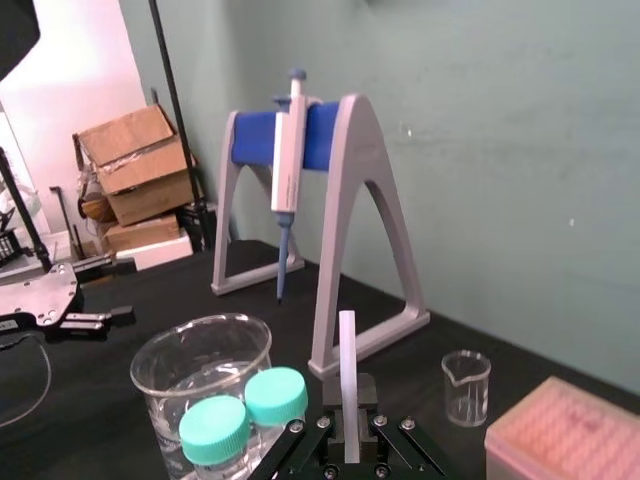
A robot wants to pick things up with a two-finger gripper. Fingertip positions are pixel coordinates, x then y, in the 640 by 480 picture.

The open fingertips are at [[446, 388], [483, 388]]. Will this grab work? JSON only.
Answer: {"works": false, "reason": "too_narrow"}

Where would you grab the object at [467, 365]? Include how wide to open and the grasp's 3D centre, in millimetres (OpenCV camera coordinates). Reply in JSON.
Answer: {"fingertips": [[429, 388], [503, 397]], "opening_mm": 60, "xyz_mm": [123, 127, 340]}

